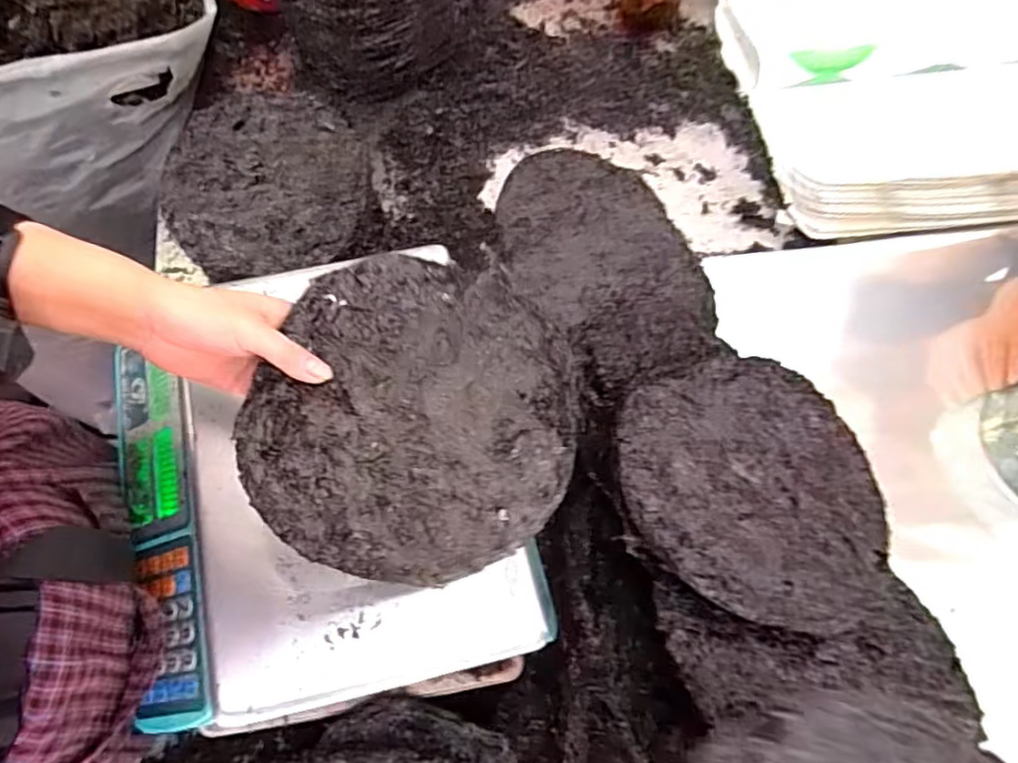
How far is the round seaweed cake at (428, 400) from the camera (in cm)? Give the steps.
Edges: (234, 424), (581, 424)
Physical size ≈ 20.7 cm
Apparent size = 581 − 234 = 347 px
Focal length ≈ 610 px
Distance = focal length × physical size ÷ apparent size = 610 × 20.7 ÷ 347 = 36.4 cm
